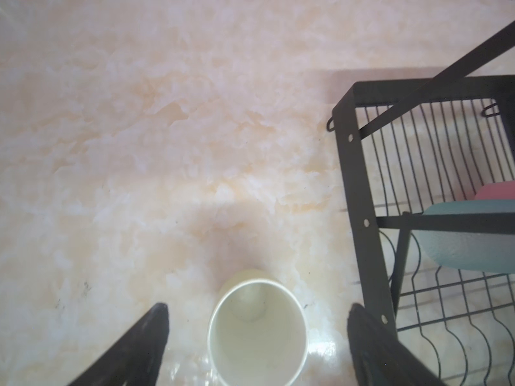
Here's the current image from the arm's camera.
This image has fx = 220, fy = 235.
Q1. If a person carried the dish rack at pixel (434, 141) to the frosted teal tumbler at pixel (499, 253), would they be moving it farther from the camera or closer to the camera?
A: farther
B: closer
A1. B

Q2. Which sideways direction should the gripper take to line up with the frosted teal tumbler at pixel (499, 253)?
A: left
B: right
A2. B

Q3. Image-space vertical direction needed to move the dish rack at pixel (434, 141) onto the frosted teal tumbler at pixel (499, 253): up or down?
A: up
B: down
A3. B

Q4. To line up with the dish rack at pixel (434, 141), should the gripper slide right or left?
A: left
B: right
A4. B

